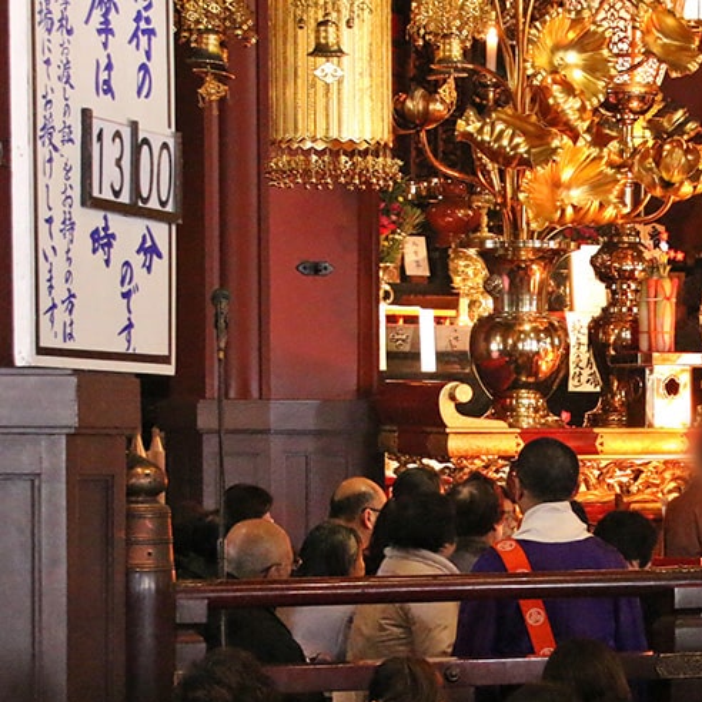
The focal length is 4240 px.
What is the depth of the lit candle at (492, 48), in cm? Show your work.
Endpoints: (493, 25), (493, 71)
Actual size ≈ 22.2 cm
Size in pixels = 71 - 25 = 46 px
Depth = focal length · actual size / size in pixels = 4240 · 22.2 / 46 = 2046.3 cm
